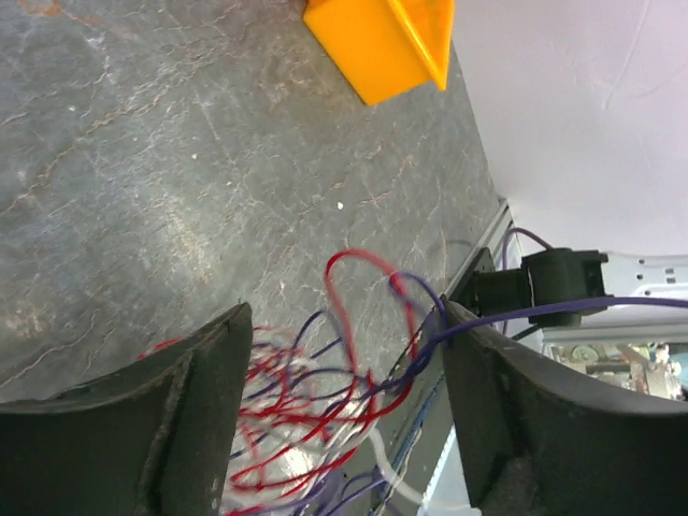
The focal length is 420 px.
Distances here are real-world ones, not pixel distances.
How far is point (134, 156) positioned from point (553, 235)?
751 mm

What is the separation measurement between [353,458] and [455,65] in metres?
0.609

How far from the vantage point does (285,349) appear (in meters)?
0.273

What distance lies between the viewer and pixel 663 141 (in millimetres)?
644

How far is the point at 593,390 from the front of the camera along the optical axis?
0.071 m

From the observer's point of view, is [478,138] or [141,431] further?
[478,138]

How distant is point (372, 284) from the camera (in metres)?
0.370

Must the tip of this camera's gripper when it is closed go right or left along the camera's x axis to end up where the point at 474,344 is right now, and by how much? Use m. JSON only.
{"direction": "right", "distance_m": 0.033}

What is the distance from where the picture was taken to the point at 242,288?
252 millimetres

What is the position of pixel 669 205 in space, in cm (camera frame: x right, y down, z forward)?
(52.4, -8.7, 68.5)

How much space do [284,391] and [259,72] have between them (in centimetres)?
21.7

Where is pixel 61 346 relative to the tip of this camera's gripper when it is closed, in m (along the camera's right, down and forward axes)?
(-0.116, 0.017, 0.022)

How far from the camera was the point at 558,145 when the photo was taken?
0.702 meters

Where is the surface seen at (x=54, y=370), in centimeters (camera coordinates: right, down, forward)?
(-11.9, 4.5, 16.8)

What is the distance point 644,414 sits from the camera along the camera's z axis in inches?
1.77

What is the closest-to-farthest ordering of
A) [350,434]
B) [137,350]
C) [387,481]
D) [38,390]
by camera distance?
[38,390] → [137,350] → [350,434] → [387,481]

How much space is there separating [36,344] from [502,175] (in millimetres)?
738

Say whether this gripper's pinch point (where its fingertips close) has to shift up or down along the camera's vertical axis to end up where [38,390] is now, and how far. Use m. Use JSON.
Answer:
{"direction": "down", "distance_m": 0.032}

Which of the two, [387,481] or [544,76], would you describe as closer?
[387,481]

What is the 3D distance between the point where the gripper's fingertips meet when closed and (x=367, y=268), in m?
0.217

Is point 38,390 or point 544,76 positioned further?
point 544,76

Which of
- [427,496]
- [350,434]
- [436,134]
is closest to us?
[350,434]

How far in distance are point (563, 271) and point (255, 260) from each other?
0.350 metres

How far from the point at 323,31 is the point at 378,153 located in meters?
0.120

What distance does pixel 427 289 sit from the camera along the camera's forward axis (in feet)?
1.419

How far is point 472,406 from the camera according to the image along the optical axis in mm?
106

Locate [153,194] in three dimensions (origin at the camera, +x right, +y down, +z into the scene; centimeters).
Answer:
(-10.1, -3.3, 21.4)
